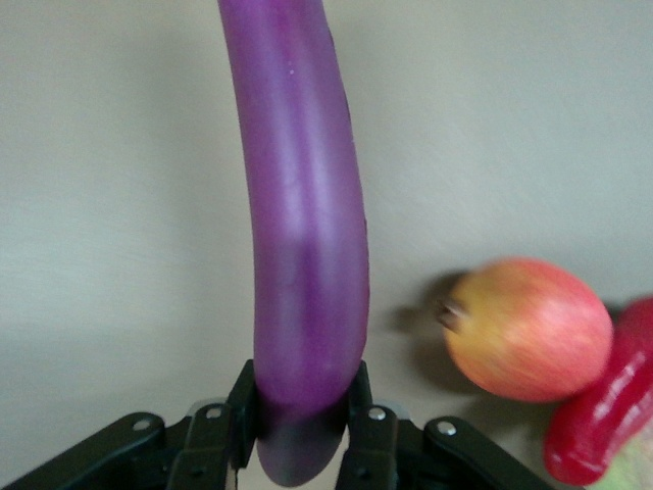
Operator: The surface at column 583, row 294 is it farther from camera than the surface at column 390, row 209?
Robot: nope
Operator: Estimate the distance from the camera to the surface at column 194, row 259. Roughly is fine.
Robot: roughly 22 centimetres
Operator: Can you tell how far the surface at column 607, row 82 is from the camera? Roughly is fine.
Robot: roughly 27 centimetres
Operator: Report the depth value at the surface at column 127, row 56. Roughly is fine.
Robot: roughly 22 centimetres
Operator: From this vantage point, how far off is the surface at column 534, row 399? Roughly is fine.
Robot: roughly 20 centimetres
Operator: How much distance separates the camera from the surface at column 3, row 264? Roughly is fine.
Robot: roughly 21 centimetres
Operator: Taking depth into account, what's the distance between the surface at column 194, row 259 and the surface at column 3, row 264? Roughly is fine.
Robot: roughly 10 centimetres
